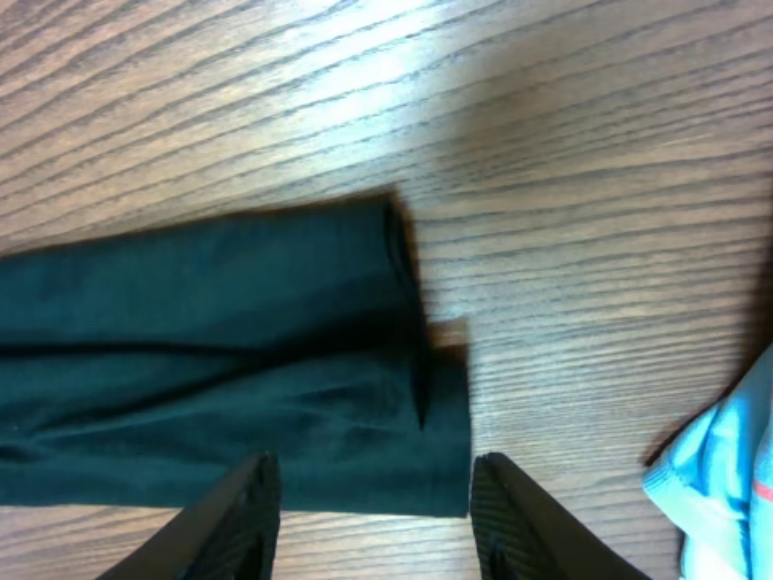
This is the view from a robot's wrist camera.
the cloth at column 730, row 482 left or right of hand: Right.
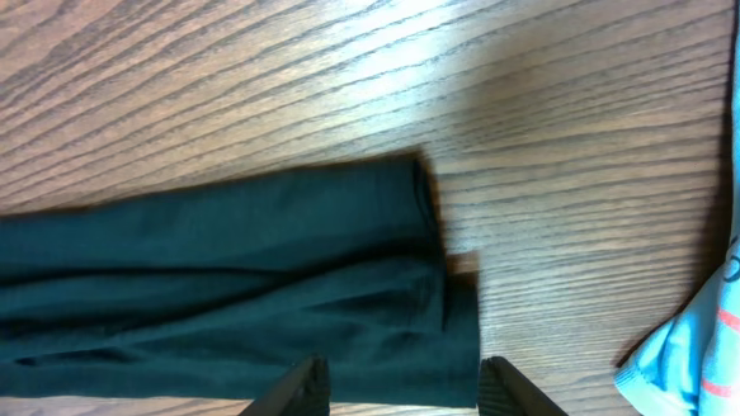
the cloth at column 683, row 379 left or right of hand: Right.
